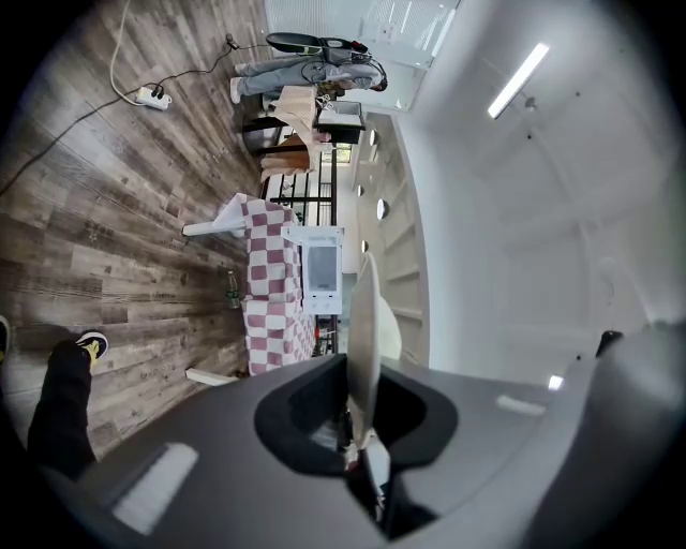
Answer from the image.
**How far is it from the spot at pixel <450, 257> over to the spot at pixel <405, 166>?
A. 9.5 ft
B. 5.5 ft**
B.

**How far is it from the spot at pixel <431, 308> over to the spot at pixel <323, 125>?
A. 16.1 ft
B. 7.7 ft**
B.

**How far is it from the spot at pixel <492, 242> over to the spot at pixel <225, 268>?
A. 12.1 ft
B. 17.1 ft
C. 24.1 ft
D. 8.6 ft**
A.

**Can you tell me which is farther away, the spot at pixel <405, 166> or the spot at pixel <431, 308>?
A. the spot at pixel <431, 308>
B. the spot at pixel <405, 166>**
B.

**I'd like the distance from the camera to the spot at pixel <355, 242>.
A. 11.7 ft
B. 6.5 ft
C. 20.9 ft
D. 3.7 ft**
C.

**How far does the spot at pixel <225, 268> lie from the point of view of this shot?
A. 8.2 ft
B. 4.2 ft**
B.

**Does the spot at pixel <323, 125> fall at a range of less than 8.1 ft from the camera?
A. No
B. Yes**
B.

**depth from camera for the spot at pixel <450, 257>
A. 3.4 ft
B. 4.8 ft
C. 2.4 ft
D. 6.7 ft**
D.

